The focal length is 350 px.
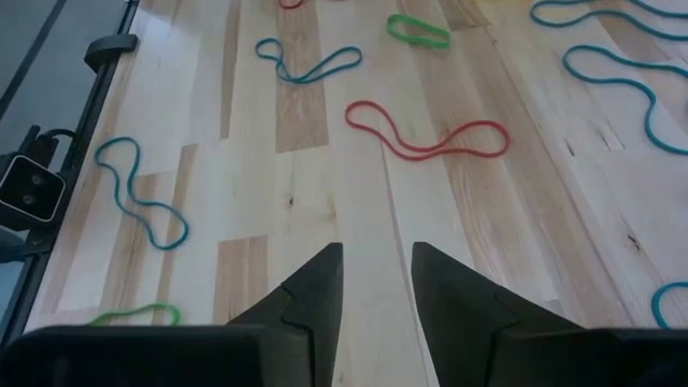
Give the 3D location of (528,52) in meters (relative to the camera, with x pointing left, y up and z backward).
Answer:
(-0.167, 0.131, -0.316)

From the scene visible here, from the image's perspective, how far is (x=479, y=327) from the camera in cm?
6.5

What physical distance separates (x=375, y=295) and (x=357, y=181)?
89mm

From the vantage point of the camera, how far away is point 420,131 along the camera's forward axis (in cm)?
28.9

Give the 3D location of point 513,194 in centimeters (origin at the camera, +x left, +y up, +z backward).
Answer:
(-12.1, 0.2, -25.0)

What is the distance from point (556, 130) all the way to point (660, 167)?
71 mm

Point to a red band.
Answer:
(420, 152)

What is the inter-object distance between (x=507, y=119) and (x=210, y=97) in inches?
10.82

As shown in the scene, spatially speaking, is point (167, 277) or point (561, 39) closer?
point (167, 277)

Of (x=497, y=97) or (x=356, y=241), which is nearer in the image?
(x=356, y=241)

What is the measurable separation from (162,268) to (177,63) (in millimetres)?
236

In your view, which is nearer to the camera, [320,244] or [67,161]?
[320,244]

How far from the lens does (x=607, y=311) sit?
20.6 cm

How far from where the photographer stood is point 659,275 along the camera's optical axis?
21.1 centimetres

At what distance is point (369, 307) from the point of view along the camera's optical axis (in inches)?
8.89

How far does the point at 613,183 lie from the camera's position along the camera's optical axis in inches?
9.62

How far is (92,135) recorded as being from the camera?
341 mm

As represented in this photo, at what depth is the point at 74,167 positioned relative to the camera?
0.323 meters
